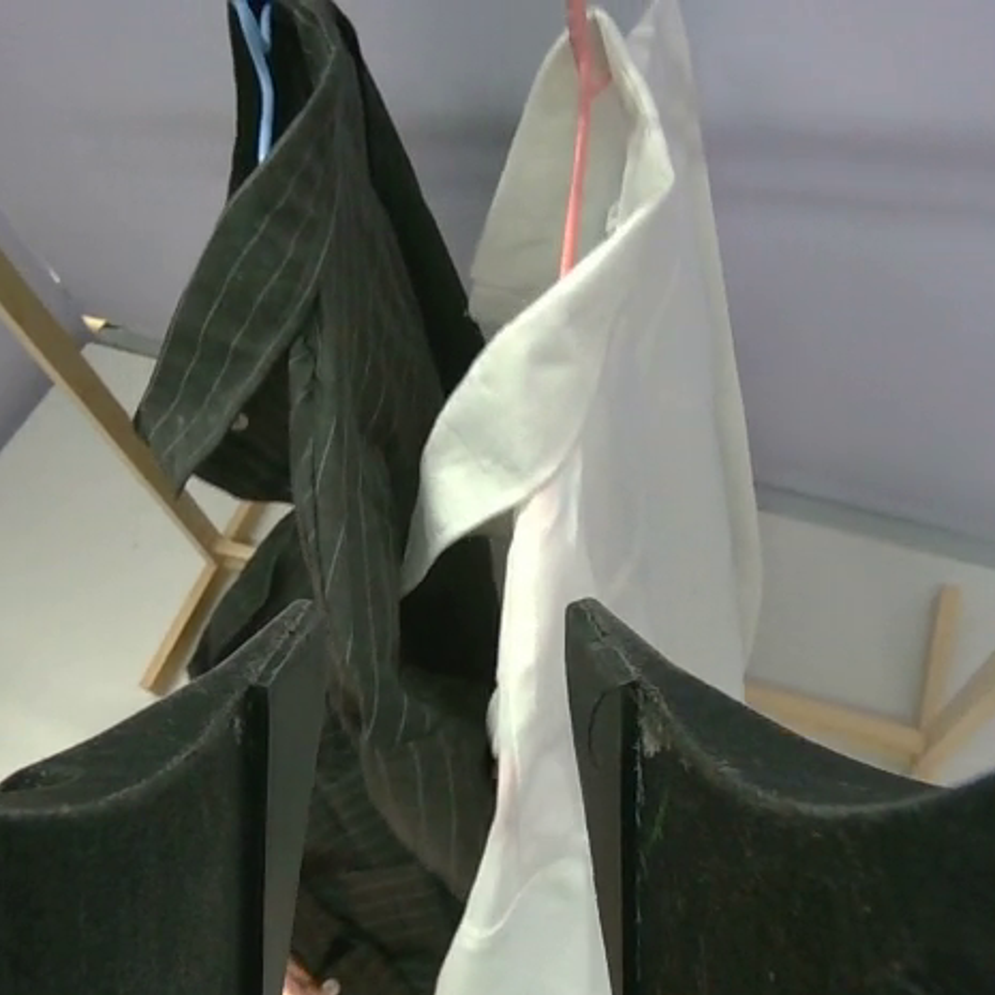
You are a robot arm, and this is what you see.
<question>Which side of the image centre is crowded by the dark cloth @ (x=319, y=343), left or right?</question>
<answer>left</answer>
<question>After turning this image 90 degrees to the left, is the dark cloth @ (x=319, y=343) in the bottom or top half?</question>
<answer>bottom</answer>
